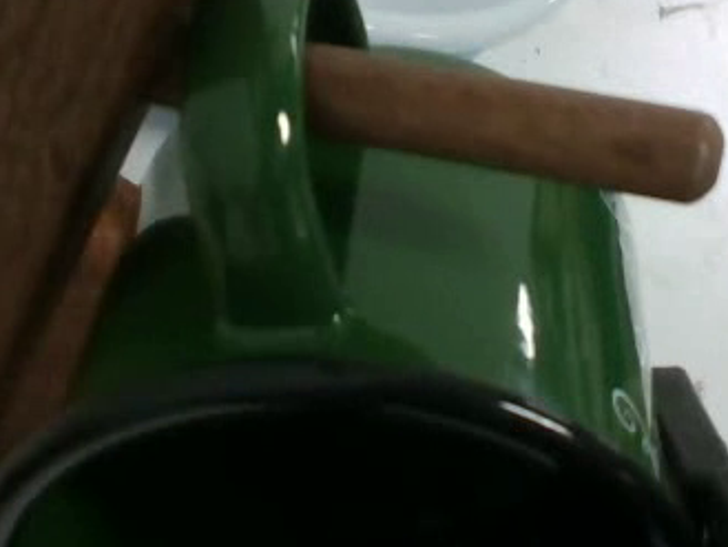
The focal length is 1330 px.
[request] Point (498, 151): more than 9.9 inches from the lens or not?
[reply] no
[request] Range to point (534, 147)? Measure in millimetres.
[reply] 134 millimetres.
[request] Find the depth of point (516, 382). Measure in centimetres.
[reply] Roughly 13.7 centimetres from the viewpoint.
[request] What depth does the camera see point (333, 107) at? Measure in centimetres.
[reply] Around 14.1 centimetres.
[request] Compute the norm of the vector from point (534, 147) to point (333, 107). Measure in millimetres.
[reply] ~22 millimetres
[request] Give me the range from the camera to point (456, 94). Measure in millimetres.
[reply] 136 millimetres from the camera.
